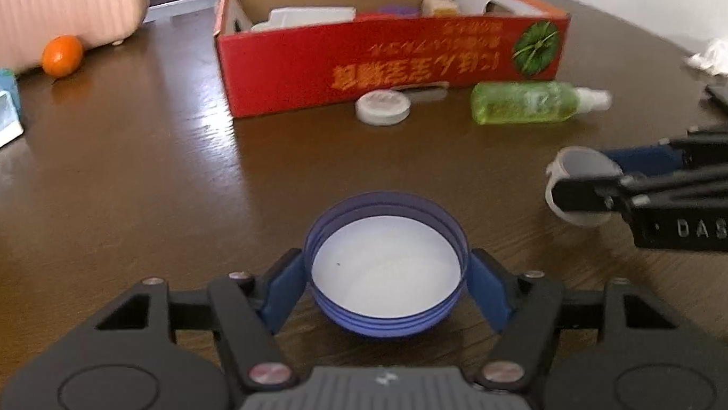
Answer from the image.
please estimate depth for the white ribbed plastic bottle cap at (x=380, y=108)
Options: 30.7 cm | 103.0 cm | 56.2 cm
30.7 cm
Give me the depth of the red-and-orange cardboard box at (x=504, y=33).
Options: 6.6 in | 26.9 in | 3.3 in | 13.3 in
13.3 in
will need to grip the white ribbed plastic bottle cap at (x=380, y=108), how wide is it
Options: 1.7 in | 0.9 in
1.7 in
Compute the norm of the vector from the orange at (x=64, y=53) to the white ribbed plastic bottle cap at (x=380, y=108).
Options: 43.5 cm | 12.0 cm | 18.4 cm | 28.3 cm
43.5 cm
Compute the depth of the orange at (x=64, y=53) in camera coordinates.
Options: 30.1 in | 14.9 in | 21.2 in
14.9 in
